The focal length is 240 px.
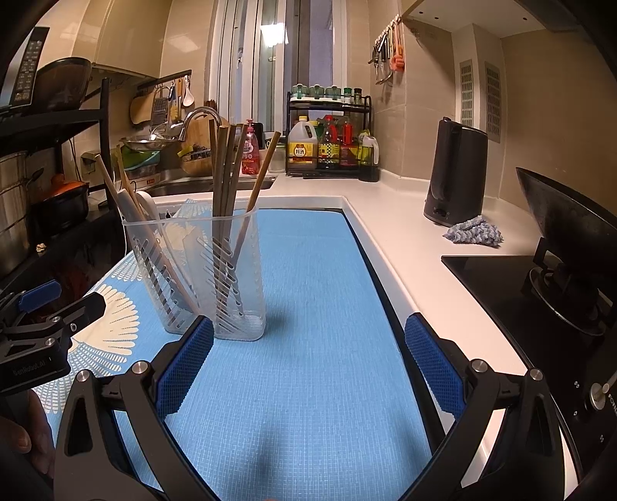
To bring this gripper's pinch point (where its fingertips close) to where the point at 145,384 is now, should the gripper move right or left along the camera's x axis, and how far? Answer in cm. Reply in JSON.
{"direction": "left", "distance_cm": 5.6}

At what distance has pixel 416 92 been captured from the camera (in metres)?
0.613

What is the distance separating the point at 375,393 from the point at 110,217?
2.973 ft

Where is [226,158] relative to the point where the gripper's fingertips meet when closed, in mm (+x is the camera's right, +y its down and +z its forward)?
(-62, -106, 30)

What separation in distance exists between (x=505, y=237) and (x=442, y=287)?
1.185 feet

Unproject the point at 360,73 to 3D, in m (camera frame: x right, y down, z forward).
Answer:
(0.271, -0.938, 0.953)

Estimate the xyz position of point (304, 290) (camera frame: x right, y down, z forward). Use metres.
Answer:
(-0.005, 0.057, 0.349)

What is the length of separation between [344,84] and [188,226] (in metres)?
1.260

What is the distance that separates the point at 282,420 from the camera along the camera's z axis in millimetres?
171

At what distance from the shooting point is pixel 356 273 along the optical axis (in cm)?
39.6

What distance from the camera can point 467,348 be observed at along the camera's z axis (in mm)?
174

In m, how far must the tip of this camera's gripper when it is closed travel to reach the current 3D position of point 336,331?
0.161

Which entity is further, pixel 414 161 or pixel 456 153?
pixel 414 161

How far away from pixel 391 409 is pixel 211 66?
61.68 inches

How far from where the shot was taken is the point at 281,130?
1166 mm

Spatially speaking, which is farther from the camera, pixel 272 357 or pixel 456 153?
pixel 456 153

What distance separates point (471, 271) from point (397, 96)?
721 millimetres

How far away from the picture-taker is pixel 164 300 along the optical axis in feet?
0.769

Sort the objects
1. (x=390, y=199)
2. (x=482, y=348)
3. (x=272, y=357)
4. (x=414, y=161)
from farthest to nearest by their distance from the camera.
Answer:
(x=414, y=161) → (x=390, y=199) → (x=272, y=357) → (x=482, y=348)

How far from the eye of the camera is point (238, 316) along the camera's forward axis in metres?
0.247

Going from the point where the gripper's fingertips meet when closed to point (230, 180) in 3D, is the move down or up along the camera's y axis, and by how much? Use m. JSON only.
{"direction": "up", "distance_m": 0.093}

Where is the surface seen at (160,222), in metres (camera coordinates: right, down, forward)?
(-0.140, -0.028, 0.192)

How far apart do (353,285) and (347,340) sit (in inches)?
4.52

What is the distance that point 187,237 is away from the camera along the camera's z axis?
20.2cm

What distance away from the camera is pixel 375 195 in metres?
0.699

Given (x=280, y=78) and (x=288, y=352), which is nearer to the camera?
(x=288, y=352)

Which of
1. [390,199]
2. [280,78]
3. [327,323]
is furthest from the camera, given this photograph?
[280,78]
